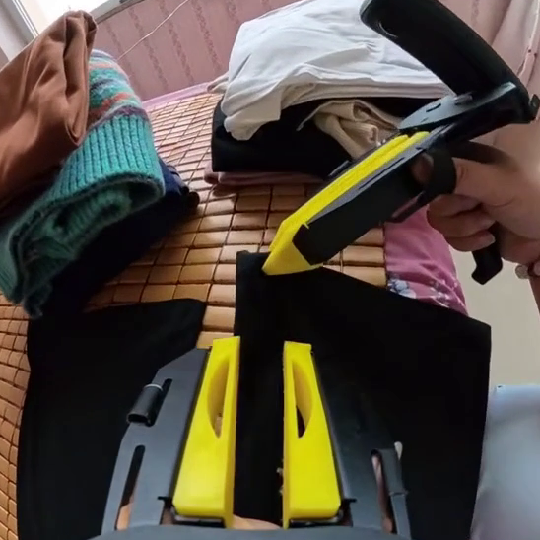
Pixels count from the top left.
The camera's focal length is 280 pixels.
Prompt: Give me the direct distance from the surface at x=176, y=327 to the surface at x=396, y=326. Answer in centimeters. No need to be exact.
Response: 24

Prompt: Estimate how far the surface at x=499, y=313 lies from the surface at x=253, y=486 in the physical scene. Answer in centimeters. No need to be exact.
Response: 116

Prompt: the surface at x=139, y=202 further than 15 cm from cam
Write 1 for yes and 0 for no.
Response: 1

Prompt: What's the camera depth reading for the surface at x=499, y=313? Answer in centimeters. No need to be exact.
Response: 88

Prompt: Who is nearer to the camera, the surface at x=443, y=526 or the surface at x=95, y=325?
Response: surface at x=443, y=526

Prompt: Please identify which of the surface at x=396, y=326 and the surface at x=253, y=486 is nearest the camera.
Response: surface at x=253, y=486

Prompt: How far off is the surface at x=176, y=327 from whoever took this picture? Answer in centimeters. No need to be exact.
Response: 30

